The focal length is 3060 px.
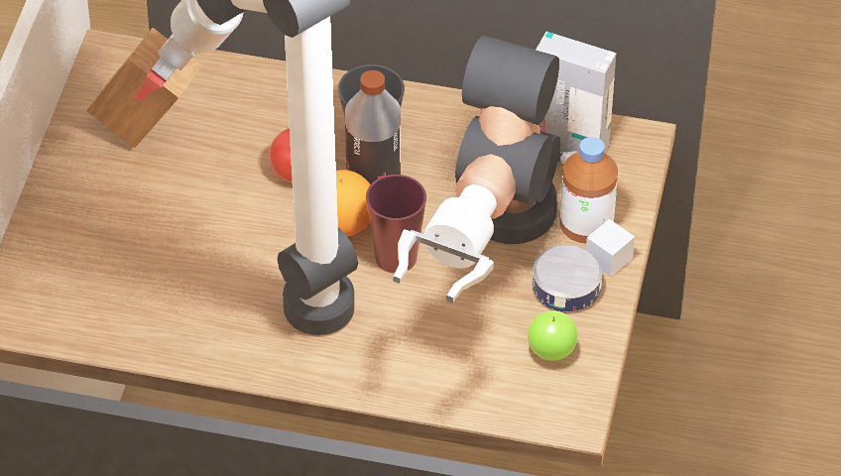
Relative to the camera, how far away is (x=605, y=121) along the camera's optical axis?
3856 mm

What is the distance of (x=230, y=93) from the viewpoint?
3.975m

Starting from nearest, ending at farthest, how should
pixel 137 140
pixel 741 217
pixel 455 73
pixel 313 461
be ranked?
pixel 313 461 < pixel 137 140 < pixel 455 73 < pixel 741 217

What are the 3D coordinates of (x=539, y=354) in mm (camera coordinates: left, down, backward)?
(-142, 140, -3668)

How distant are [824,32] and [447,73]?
96.0 cm

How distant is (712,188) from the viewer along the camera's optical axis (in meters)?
4.891

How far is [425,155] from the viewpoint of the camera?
3906mm

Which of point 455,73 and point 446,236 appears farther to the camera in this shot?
point 455,73

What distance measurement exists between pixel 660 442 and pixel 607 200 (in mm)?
883

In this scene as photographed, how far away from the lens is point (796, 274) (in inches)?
188.02

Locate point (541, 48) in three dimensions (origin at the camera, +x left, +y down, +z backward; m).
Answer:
(-0.151, -0.236, -3.795)

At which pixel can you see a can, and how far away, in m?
(566, 278), 3.728 m

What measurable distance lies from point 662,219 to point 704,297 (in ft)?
0.795

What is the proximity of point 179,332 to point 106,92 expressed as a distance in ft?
1.093

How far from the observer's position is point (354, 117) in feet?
12.326

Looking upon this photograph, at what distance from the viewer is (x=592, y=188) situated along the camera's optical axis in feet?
12.252

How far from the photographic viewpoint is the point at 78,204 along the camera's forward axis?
3.848 meters

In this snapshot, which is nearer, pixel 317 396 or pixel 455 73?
pixel 317 396
